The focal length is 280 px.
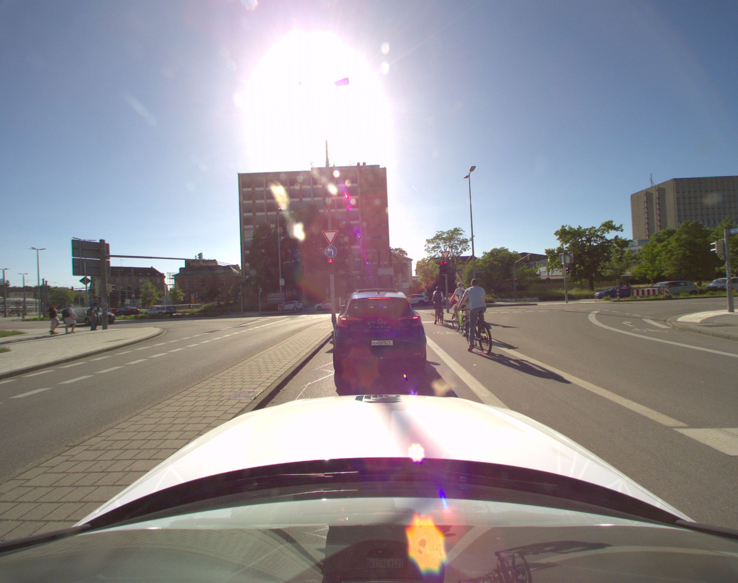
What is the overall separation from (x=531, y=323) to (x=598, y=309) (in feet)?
22.7

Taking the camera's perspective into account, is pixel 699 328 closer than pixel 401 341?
No

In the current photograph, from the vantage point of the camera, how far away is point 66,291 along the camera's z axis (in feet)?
183

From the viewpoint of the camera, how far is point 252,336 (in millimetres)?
10568

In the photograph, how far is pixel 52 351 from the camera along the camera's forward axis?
977cm

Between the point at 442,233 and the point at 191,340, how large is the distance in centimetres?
6201

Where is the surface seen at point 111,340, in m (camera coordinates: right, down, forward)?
(-11.62, 2.19, 12.22)

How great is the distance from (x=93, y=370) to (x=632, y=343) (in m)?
13.5

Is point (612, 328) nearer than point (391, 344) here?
No

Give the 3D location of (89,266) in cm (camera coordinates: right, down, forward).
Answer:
(-1950, -161, 1891)

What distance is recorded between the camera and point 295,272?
49.3 m

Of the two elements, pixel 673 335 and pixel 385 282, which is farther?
pixel 385 282

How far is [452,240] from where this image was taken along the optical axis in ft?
220

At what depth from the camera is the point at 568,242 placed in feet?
153

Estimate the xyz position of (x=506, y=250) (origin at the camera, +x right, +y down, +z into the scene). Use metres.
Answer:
(21.64, -6.28, 45.13)

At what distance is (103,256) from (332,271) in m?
36.1

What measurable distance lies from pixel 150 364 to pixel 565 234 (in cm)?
5402

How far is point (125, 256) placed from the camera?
20.7 meters

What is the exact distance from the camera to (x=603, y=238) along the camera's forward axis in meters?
46.0

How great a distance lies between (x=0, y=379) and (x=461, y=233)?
2647 inches

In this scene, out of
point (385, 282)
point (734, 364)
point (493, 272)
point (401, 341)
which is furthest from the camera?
point (385, 282)

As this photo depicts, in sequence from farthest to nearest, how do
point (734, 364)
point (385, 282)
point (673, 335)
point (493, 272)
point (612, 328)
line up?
point (385, 282)
point (493, 272)
point (612, 328)
point (673, 335)
point (734, 364)

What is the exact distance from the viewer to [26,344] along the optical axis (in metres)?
12.9
